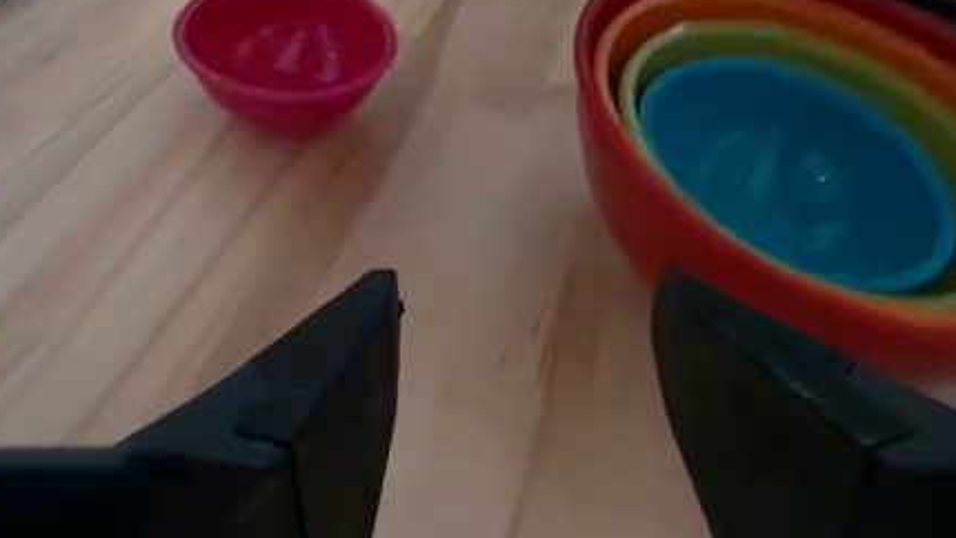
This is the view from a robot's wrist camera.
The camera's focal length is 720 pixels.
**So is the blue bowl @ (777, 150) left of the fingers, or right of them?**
right

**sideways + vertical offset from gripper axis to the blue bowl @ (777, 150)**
right by 156 millimeters, down by 63 millimeters

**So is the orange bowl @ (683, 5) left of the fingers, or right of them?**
right

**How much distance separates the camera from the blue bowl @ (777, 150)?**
398 millimeters

